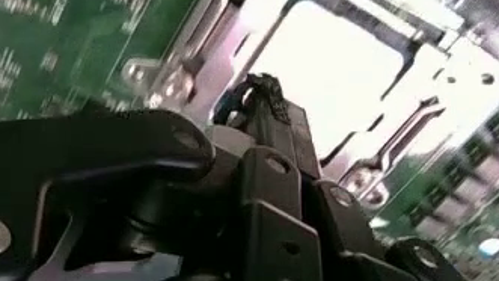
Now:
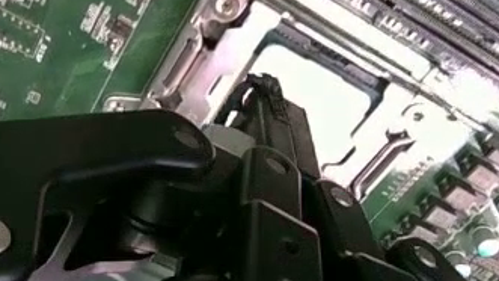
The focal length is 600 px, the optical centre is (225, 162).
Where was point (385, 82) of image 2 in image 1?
[417, 43]
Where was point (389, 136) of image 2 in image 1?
[419, 102]
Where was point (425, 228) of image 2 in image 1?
[453, 201]
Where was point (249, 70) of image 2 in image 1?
[275, 30]
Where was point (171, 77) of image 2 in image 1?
[194, 38]
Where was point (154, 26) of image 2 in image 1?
out of view
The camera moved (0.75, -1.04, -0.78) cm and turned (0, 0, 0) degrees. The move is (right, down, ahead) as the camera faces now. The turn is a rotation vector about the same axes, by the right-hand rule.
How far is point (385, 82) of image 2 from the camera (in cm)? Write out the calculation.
In image 1: (417, 43)
Lens distortion: small
With the camera's turn undone = (417, 43) rotated by (0, 0, 0) degrees = (417, 43)
Shift in y = 43 - 82 = -39 px
Pixels from centre = 43 - 162 = -119 px
Depth = (focal length * move down - pixels from centre * move ahead) / shift = (600 * (-1.04) - (-119) * (-0.78)) / (-39) = (-624 - 92.82) / (-39) = -716.82 / (-39) = 18.4 cm
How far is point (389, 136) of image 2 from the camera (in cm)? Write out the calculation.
In image 1: (419, 102)
Lens distortion: small
With the camera's turn undone = (419, 102) rotated by (0, 0, 0) degrees = (419, 102)
Shift in y = 102 - 136 = -34 px
Pixels from centre = 102 - 162 = -60 px
Depth = (focal length * move down - pixels from centre * move ahead) / shift = (600 * (-1.04) - (-60) * (-0.78)) / (-34) = (-624 - 46.8) / (-34) = -670.8 / (-34) = 19.7 cm
